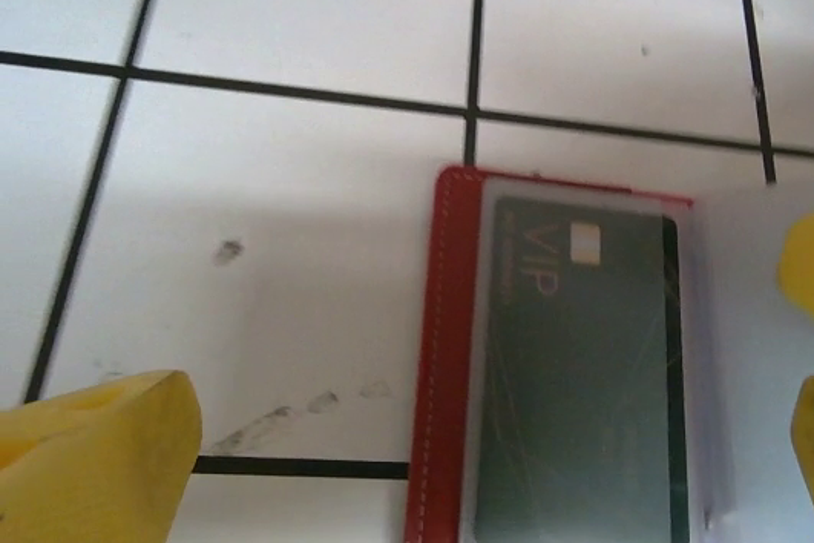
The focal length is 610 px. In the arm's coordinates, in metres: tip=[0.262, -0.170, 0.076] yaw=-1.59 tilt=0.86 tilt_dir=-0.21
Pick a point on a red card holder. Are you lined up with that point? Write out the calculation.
Red card holder: pixel (451, 278)
Going straight down, the gripper lands at: (438, 411)
Gap right in the image ≈ 0.002 m
Gap up in the image ≈ 0.034 m
Image right, in the arm's axes = (cos(yaw), sin(yaw)) = (cos(-1.59), sin(-1.59)) = (-0.019, -1.000)
Image up, in the arm's axes = (-sin(yaw), cos(yaw)) = (1.000, -0.019)
Move = gap right · image right + gap up · image up = 0.002 · (-0.019, -1.000) + 0.034 · (1.000, -0.019) = (0.034, -0.003) m
Goal = tip + move = (0.262, -0.170) + (0.034, -0.003) = (0.296, -0.173) m
Distance to move = √(0.034² + (-0.003)²) = 0.034 m
Lined up (within 0.02 m)? 0.034 ≥ 0.02, so no
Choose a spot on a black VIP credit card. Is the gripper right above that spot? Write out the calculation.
Black VIP credit card: pixel (580, 464)
Going straight down, the gripper lands at: (438, 411)
Gap right in the image ≈ 0.037 m
Gap up in the image ≈ -0.012 m
Image right, in the arm's axes = (cos(yaw), sin(yaw)) = (cos(-1.59), sin(-1.59)) = (-0.019, -1.000)
Image up, in the arm's axes = (-sin(yaw), cos(yaw)) = (1.000, -0.019)
Move = gap right · image right + gap up · image up = 0.037 · (-0.019, -1.000) + (-0.012) · (1.000, -0.019) = (-0.013, -0.037) m
Goal = tip + move = (0.262, -0.170) + (-0.013, -0.037) = (0.249, -0.207) m
Distance to move = √((-0.013)² + (-0.037)²) = 0.039 m
Lined up (within 0.02 m)? 0.039 ≥ 0.02, so no
